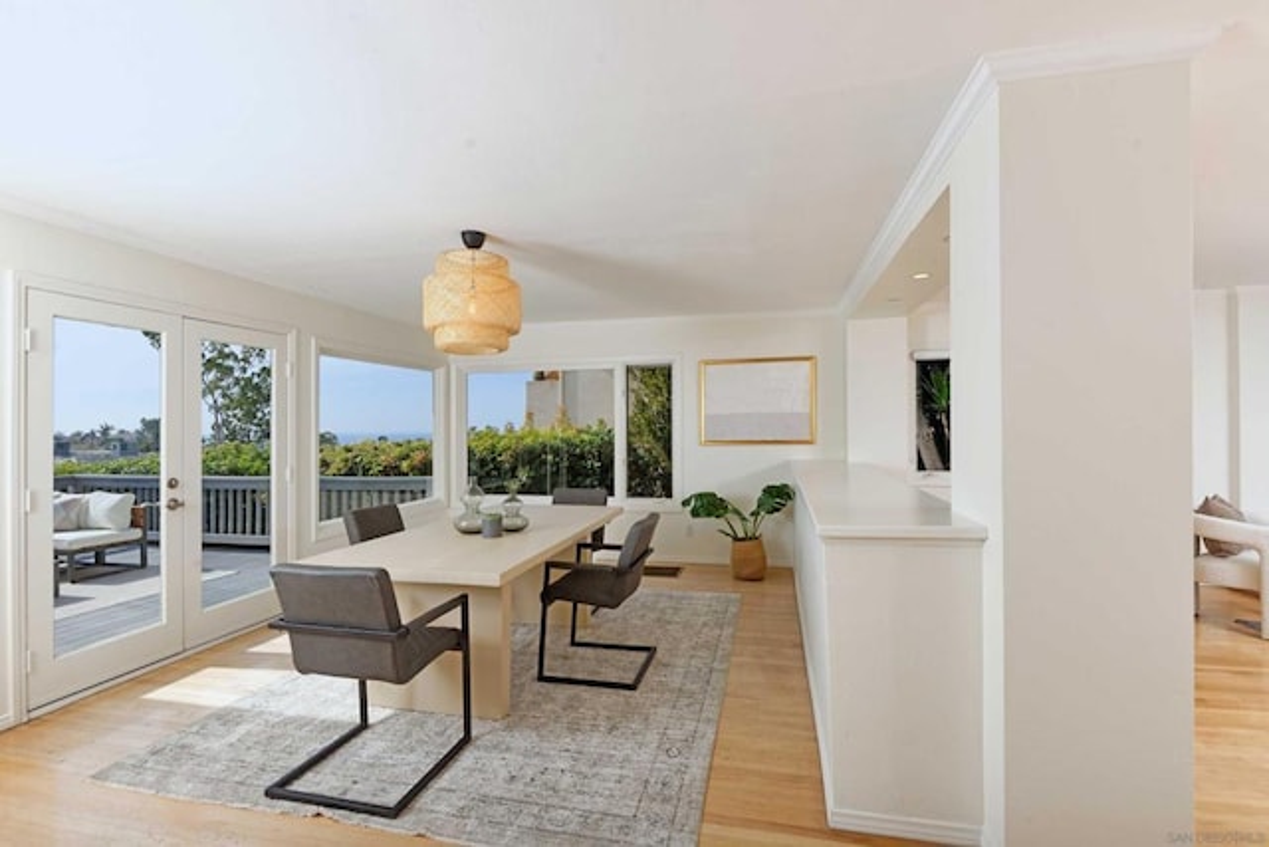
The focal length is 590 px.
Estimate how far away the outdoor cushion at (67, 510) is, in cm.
291.4
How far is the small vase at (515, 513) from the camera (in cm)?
326.2
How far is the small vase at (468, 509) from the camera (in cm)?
326.6
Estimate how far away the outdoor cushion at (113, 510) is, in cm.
310.2
